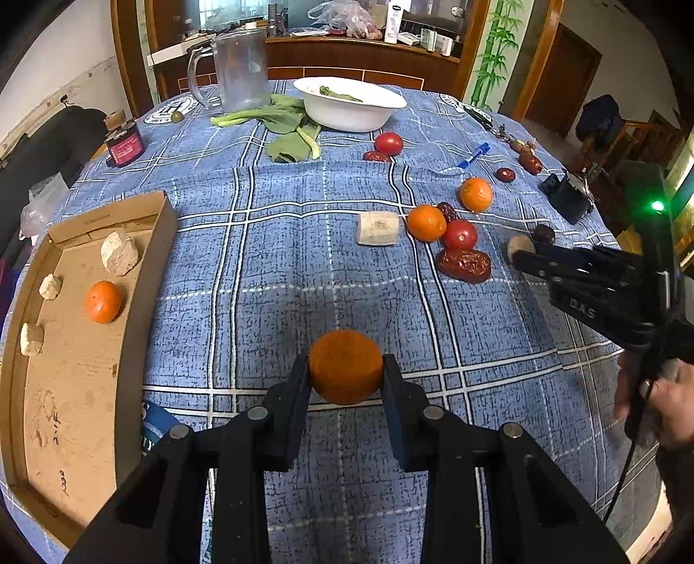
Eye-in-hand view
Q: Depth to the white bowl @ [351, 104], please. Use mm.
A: 249 mm.
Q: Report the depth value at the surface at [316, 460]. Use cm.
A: 12.8 cm.
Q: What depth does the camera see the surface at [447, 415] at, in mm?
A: 71 mm.
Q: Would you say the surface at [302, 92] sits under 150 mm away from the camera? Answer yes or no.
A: No.
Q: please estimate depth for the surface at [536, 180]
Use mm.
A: 316 mm.
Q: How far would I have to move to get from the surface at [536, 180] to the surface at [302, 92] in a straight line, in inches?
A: 14.4 in.
